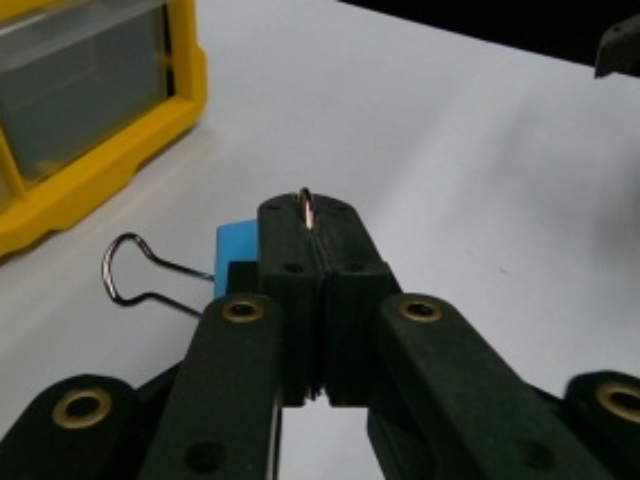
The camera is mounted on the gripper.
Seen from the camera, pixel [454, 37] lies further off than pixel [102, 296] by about 25 centimeters.
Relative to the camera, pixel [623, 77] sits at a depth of 45 centimeters.
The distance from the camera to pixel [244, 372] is 6 centimeters.
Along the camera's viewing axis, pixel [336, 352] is 9 centimeters out.
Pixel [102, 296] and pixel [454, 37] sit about 40 centimeters from each other.
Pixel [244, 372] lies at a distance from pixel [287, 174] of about 25 centimeters.
